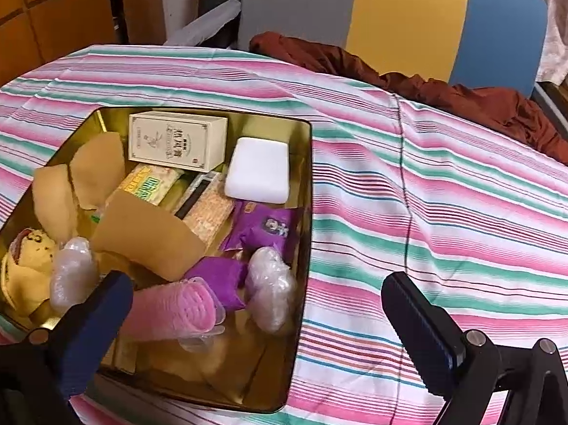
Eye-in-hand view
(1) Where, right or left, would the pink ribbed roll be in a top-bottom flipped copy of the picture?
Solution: Left.
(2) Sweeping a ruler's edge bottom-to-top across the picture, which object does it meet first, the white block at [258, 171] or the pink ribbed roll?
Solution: The pink ribbed roll.
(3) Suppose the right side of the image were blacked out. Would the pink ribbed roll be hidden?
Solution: No.
